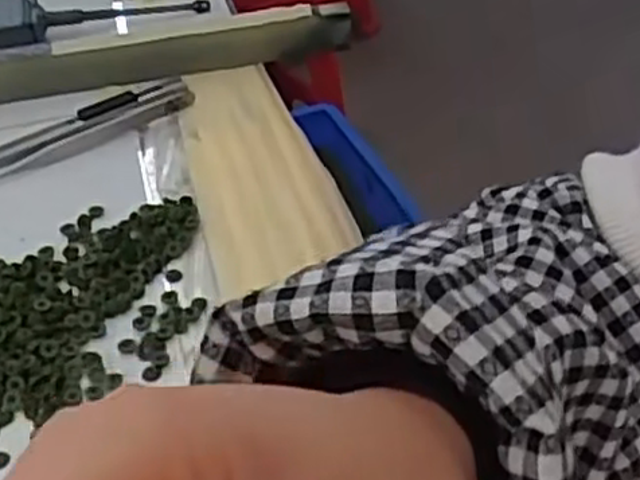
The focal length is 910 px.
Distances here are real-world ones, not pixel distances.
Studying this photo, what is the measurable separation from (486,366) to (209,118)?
12.51 inches

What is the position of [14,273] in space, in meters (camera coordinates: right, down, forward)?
(-0.129, 0.014, 0.383)

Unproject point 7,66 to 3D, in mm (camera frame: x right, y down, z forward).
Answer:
(-172, -96, 495)

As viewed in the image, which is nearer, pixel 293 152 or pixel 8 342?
pixel 8 342

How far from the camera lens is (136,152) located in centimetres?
48.0

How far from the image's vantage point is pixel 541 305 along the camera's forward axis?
0.796 ft

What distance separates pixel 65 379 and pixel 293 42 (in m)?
0.25

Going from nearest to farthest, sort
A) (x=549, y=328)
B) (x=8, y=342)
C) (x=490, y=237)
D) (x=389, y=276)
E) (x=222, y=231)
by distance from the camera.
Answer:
1. (x=389, y=276)
2. (x=549, y=328)
3. (x=490, y=237)
4. (x=8, y=342)
5. (x=222, y=231)

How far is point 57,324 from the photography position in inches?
14.16

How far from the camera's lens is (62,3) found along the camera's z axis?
146.0 cm

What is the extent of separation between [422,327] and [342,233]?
23.4 cm

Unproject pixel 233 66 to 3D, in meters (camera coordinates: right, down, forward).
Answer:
(-0.050, -0.101, 0.521)

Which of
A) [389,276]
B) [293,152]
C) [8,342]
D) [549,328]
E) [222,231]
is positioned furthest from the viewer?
[293,152]

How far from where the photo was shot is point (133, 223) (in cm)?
41.0

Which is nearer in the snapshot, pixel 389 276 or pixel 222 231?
pixel 389 276

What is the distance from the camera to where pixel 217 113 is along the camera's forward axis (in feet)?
1.57

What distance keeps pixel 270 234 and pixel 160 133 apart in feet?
0.36

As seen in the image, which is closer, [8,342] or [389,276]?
[389,276]

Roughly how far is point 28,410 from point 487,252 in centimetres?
17.4

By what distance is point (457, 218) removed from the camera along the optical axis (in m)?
0.33

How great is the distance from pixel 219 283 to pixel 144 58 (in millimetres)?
184

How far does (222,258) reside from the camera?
1.293 feet

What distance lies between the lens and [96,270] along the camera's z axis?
385mm
